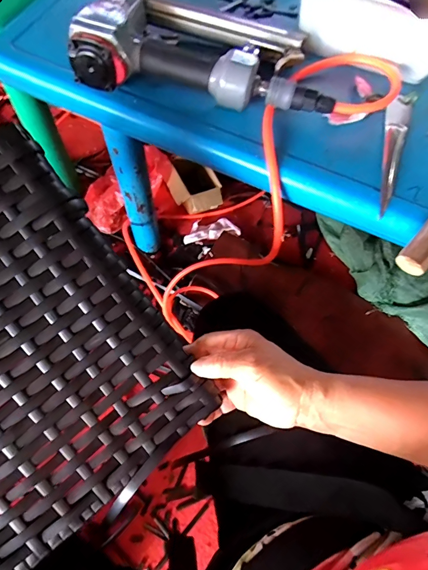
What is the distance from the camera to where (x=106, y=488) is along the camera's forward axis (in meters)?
0.293

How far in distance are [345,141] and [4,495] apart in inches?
18.46

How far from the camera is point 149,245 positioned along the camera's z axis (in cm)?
85.7

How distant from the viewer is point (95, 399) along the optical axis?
294mm

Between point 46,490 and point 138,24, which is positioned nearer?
point 46,490

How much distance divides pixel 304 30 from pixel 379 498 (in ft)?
1.667

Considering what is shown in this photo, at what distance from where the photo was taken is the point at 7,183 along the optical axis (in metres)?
0.279

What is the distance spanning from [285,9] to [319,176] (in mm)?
286

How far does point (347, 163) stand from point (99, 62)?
281mm

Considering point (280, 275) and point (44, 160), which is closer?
point (44, 160)

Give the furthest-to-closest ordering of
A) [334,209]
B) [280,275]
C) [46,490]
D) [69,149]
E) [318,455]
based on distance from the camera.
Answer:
[69,149] > [280,275] > [334,209] > [318,455] > [46,490]

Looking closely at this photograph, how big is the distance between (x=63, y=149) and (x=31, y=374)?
2.269 ft

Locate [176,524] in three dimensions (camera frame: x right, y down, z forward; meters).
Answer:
(-0.072, 0.450, 0.683)

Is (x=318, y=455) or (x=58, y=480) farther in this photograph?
(x=318, y=455)

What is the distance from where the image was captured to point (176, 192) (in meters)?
0.898

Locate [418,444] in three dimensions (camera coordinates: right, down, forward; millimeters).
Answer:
(159, 124, 289)

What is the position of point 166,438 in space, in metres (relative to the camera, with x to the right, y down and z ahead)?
(-0.041, 0.132, 0.311)

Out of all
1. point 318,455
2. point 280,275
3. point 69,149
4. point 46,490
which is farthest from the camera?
point 69,149

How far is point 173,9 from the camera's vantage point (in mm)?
453

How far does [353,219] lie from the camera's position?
1.310 ft

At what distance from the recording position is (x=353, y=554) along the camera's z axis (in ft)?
0.908

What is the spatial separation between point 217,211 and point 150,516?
694 millimetres

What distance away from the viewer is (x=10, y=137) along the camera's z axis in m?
0.283
